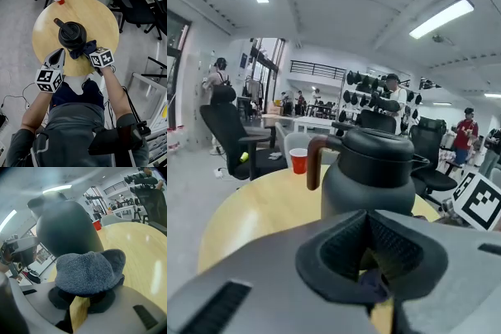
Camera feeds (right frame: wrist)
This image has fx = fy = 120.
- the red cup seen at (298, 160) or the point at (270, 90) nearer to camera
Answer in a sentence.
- That would be the red cup seen at (298, 160).
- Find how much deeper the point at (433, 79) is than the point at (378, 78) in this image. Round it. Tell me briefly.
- 0.4 metres more distance.
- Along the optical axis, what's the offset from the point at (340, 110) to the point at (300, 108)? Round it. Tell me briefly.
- 4.5 metres farther.
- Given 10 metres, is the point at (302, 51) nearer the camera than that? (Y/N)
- Y
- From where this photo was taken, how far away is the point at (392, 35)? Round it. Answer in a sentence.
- It's 1.5 metres away.
